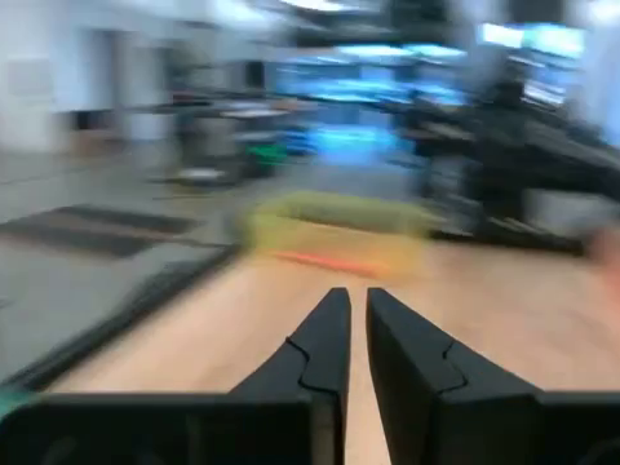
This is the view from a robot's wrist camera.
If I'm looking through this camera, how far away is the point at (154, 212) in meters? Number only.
3.86
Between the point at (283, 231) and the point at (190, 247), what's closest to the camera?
point at (283, 231)
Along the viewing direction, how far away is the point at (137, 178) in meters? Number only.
4.82
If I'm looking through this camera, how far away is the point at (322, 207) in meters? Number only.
0.80
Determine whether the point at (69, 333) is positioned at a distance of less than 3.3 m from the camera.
yes
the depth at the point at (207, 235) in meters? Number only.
3.29
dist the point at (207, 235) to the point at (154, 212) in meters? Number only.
0.87
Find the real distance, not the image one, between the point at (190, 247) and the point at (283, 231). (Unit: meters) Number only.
2.54
